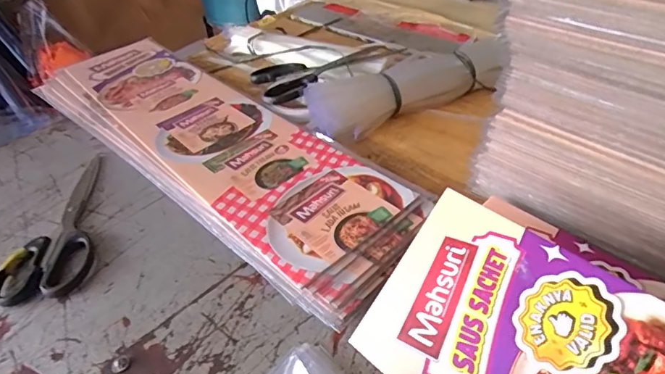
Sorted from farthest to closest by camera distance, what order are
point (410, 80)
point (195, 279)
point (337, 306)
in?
point (410, 80) > point (195, 279) > point (337, 306)

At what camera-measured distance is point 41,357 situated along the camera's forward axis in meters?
0.34

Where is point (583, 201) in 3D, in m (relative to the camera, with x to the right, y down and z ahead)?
(0.178, 0.010, 0.327)

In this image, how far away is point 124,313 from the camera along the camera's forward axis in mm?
364

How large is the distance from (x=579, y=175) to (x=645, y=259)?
0.07m

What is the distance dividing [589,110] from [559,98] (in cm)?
2.1

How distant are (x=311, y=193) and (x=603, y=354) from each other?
24.4 centimetres

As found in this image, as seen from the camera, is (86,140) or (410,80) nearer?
(410,80)

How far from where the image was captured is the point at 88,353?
0.34 metres

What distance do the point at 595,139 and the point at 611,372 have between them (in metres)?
0.15

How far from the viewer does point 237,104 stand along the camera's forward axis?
0.54 meters

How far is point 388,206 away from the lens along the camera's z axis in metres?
0.39

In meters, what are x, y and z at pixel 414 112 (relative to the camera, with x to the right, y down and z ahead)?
(0.091, -0.082, 0.511)

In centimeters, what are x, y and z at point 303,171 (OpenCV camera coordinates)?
(-2.7, -1.5, 43.2)

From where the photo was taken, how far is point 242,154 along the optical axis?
1.538 feet

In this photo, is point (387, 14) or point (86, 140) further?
point (387, 14)

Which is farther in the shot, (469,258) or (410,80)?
(410,80)

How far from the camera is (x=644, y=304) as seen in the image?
240mm

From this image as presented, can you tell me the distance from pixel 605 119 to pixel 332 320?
0.23m

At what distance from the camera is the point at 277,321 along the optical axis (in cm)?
34.5

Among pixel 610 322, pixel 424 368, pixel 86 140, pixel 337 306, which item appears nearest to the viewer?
pixel 610 322

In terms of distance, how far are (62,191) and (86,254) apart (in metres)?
0.11

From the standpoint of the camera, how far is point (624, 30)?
0.827ft
